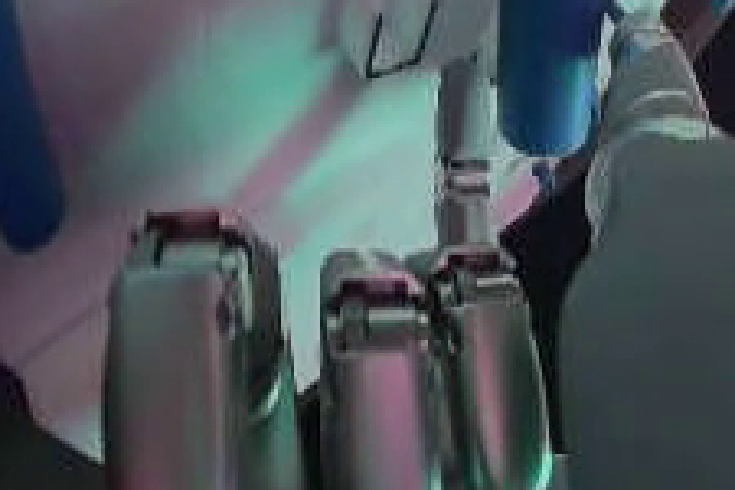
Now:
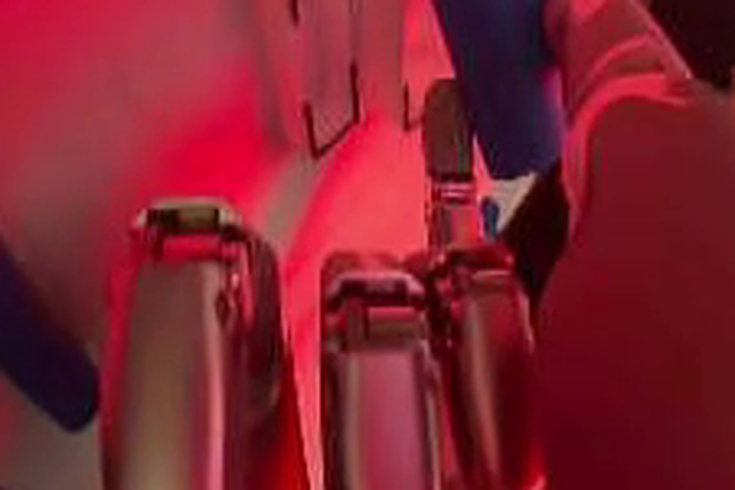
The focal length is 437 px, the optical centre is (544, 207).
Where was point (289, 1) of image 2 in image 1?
out of view
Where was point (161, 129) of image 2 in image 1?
out of view
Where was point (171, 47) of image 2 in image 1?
out of view
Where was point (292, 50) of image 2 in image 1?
out of view
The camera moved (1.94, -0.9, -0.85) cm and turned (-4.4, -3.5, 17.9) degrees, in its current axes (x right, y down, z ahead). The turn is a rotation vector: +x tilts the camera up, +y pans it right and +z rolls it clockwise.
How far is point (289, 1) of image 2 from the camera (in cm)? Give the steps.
In image 1: out of view, so can't triangulate
Depth ≈ 8.7 cm
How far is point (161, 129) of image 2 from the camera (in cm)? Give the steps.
In image 1: out of view, so can't triangulate
Depth ≈ 7.6 cm
